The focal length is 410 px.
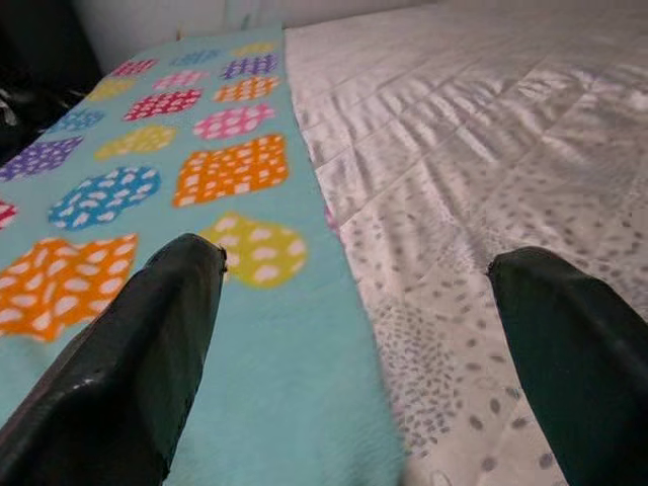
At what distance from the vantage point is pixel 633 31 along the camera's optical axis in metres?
0.731

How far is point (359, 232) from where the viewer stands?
372 millimetres

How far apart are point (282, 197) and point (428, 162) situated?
0.165m

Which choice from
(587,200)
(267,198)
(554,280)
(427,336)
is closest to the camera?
(554,280)

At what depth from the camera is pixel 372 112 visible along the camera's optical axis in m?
0.594

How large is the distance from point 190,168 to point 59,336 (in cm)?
27.0

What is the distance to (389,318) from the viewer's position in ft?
0.944

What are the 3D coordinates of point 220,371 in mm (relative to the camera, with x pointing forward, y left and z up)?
(262, 66, -83)

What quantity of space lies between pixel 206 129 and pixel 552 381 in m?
0.629

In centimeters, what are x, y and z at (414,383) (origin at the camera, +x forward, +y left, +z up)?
(24.5, -5.3, -8.5)

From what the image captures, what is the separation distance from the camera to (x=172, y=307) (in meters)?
0.070

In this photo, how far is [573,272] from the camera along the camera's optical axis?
0.264 ft

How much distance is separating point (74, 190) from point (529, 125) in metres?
0.569

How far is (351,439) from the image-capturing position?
0.217m

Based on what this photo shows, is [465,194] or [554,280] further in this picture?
[465,194]

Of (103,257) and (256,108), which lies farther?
(256,108)

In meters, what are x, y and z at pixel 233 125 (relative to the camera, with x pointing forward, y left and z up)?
(0.625, 0.139, 0.174)

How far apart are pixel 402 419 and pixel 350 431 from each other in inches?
1.19

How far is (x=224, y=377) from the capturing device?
25.7 cm

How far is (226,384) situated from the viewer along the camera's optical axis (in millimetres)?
252

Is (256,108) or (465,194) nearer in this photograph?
(465,194)

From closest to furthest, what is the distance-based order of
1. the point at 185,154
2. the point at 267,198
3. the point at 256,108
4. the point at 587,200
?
the point at 587,200
the point at 267,198
the point at 185,154
the point at 256,108
